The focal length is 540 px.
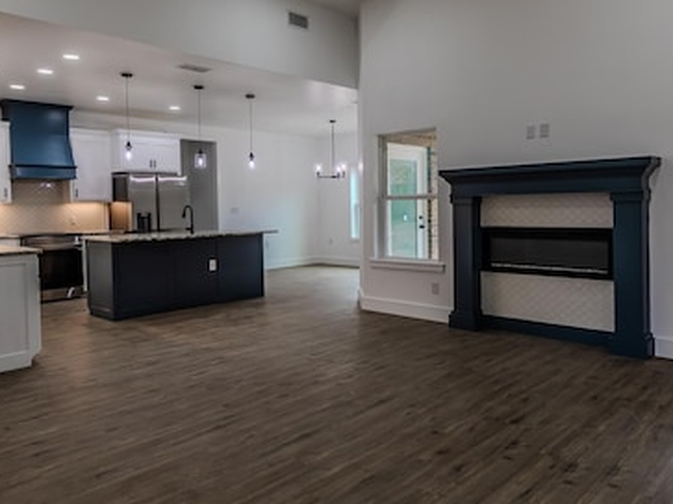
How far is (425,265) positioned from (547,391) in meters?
2.50

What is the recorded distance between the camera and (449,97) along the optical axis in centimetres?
581

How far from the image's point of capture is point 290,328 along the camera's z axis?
19.1 feet

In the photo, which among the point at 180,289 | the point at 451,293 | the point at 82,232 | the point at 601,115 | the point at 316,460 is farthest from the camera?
the point at 82,232

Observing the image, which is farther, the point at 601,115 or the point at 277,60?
the point at 277,60

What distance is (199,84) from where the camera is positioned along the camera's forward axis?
6.67m

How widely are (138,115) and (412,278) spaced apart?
569 centimetres

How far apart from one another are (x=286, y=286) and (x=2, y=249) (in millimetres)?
4940

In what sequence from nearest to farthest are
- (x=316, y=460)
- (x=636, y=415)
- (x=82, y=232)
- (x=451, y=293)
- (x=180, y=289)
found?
1. (x=316, y=460)
2. (x=636, y=415)
3. (x=451, y=293)
4. (x=180, y=289)
5. (x=82, y=232)

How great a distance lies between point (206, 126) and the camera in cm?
1031

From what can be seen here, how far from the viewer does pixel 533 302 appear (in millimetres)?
5385

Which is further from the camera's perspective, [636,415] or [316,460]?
[636,415]

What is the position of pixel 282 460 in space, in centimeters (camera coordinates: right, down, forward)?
(-28, 106, 282)

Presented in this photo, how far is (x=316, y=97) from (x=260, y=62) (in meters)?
1.71

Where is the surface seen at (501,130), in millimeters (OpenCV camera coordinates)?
(1679, -1249, 5435)

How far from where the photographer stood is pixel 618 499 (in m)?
2.44

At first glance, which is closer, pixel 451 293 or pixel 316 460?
pixel 316 460

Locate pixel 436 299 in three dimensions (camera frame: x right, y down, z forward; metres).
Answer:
(1.11, 0.51, 6.07)

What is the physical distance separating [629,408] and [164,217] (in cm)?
775

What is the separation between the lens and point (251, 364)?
4.54 m

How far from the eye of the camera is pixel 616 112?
15.4 ft

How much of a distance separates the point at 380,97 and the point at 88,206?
17.5ft

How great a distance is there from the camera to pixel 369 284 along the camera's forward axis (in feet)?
22.1
